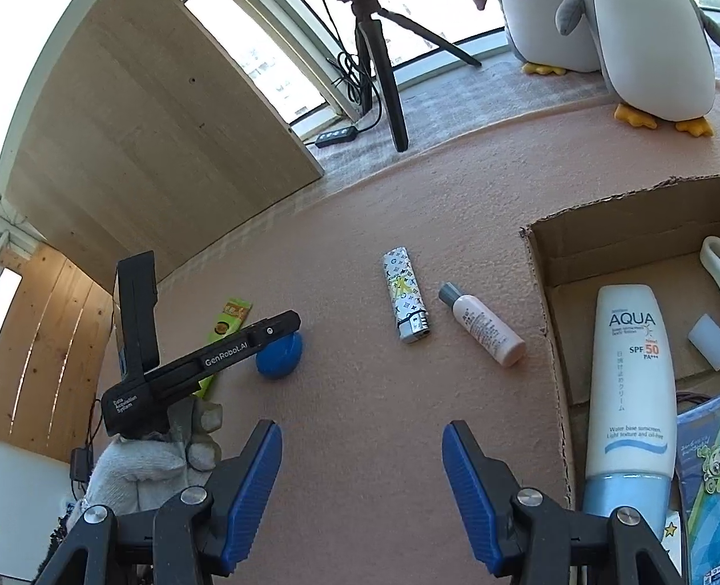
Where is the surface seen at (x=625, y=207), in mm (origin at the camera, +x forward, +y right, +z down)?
(150, 145, -52)

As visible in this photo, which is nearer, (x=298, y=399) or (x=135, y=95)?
(x=298, y=399)

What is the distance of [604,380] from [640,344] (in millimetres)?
28

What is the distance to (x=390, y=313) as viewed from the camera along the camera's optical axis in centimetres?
27.4

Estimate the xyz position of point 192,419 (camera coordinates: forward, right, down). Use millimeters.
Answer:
(228, -125, 91)

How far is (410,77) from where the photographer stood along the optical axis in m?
0.439

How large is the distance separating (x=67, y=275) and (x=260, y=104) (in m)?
0.644

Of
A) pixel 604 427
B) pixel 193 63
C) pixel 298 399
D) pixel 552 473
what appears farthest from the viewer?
pixel 193 63

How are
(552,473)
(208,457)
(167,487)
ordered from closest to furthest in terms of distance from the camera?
(552,473)
(167,487)
(208,457)

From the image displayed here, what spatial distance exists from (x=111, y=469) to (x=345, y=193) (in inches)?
13.69

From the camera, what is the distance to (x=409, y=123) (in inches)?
15.79

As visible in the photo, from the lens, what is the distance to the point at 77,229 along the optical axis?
1.647 feet

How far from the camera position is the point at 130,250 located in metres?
0.542

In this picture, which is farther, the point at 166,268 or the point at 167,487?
the point at 166,268

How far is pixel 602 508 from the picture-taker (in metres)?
0.101

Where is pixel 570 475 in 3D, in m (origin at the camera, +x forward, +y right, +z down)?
(0.108, 0.085, 0.070)

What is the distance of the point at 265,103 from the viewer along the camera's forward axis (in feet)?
1.196

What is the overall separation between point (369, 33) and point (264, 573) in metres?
0.525

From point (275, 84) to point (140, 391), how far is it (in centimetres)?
47.9

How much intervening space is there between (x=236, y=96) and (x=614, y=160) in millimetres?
395

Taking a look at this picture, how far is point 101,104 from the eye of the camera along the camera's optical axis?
339 mm

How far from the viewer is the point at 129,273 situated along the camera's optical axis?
20.0 cm

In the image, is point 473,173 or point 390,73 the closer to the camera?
point 473,173
